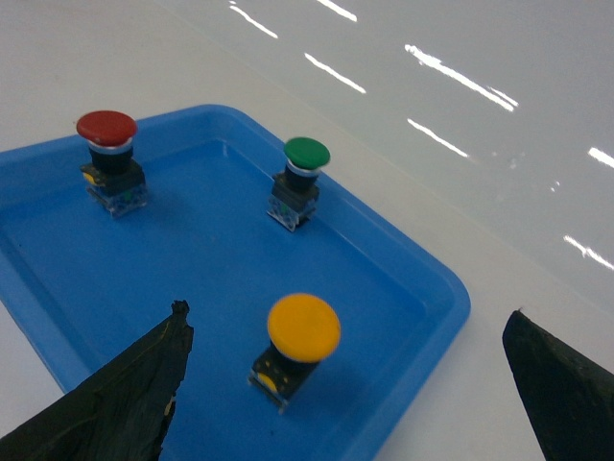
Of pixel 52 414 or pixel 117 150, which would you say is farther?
pixel 117 150

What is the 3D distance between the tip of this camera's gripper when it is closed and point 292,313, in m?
0.101

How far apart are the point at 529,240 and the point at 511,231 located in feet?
0.066

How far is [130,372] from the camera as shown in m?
0.074

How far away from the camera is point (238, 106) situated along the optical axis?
0.485 meters

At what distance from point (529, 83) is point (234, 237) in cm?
34.8

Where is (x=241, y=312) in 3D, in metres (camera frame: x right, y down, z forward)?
(-0.052, 0.054, 0.278)

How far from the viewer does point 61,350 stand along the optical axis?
199mm

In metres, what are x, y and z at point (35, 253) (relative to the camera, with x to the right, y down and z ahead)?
(-0.193, 0.011, 0.264)

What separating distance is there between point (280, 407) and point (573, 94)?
1.343ft

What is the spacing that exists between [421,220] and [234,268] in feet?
0.727

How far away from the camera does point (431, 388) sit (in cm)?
27.8

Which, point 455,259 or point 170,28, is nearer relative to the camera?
point 455,259

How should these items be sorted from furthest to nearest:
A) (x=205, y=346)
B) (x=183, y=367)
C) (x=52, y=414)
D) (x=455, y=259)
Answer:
1. (x=455, y=259)
2. (x=205, y=346)
3. (x=183, y=367)
4. (x=52, y=414)

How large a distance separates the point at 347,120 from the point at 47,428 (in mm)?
501

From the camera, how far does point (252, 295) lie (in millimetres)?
291

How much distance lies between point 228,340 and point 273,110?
13.37 inches

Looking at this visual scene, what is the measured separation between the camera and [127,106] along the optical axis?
0.423 m

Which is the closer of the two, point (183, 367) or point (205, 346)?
point (183, 367)

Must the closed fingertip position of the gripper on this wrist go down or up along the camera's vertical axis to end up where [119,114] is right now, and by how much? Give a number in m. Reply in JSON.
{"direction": "up", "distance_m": 0.112}

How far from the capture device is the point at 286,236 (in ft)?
1.123

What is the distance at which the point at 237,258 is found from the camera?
0.311 metres

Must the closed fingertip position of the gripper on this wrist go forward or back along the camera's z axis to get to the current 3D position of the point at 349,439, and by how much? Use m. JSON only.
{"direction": "forward", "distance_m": 0.112}

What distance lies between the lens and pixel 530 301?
1.238ft

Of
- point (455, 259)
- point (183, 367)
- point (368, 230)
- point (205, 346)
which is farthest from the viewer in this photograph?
point (455, 259)

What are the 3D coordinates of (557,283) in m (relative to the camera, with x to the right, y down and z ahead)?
(0.266, 0.050, 0.412)

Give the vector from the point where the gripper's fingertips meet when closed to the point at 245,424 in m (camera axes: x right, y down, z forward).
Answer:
(-0.049, 0.087, 0.124)
